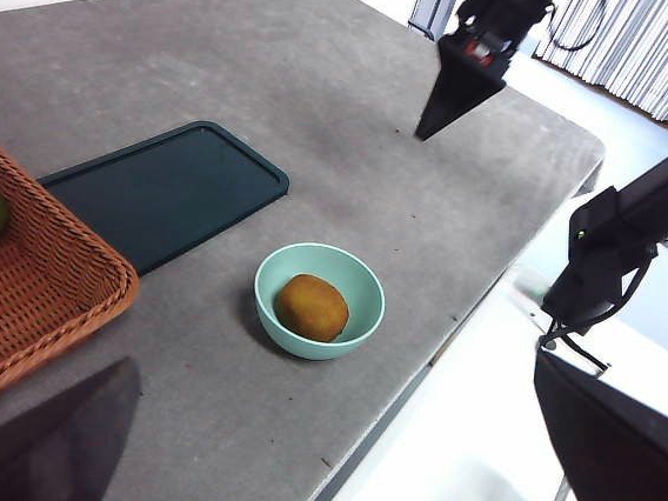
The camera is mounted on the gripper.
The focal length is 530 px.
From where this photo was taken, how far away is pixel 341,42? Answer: 100.6 cm
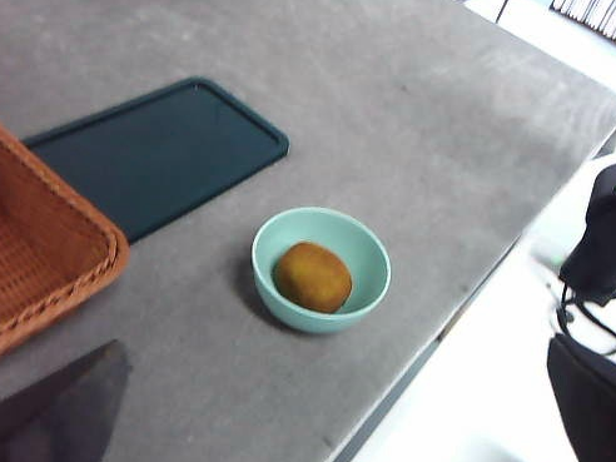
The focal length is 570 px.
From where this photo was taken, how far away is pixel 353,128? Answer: 72.3 cm
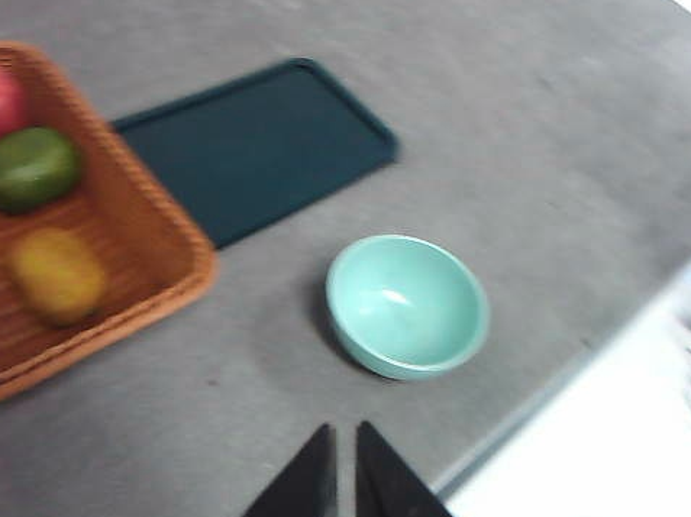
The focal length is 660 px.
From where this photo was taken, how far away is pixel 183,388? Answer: 46.9 cm
